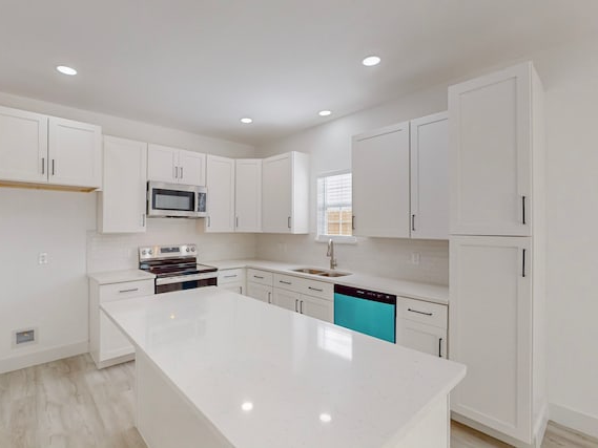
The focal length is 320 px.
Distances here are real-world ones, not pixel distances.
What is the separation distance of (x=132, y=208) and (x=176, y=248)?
2.82 feet

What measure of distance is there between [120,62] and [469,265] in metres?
3.10

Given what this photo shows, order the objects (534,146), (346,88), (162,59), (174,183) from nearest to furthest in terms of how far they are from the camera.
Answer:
(534,146) → (162,59) → (346,88) → (174,183)

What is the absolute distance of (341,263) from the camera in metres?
3.92

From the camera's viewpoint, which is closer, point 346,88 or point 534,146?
point 534,146

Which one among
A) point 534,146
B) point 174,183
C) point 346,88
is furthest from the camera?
point 174,183

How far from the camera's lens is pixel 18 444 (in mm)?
2136

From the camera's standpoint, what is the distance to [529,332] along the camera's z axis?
80.1 inches

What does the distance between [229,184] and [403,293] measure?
9.52 feet

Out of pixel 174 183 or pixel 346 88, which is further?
pixel 174 183

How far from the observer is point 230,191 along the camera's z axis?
15.0ft

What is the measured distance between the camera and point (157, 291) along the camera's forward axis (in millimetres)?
3558

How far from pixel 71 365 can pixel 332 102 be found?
3894 millimetres

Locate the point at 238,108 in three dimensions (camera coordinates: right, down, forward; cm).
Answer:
(-68, -129, 358)

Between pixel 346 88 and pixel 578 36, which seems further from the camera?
pixel 346 88

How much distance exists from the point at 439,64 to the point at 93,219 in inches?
153

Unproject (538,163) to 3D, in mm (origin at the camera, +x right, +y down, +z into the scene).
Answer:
(1613, -411, 2175)

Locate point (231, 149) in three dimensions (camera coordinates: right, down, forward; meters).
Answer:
(-1.06, -1.17, 5.03)

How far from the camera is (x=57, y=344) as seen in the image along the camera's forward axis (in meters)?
3.47

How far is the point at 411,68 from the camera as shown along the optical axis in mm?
2694

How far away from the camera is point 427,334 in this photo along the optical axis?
2505mm

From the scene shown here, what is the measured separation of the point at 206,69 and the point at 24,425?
3071 mm

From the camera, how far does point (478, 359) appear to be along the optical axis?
87.9 inches
